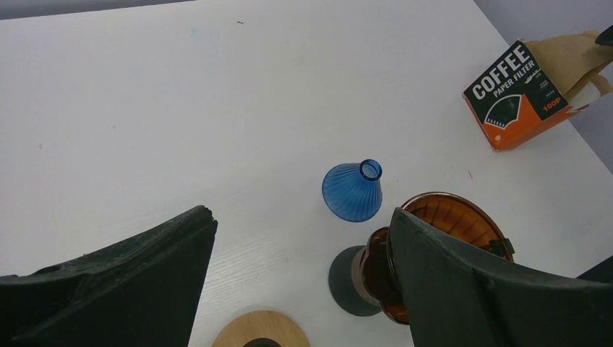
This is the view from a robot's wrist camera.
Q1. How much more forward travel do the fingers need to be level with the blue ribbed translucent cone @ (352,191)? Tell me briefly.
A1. Something like 17.4 cm.

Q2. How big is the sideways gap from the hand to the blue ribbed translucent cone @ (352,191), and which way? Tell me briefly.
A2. 6.0 cm right, roughly.

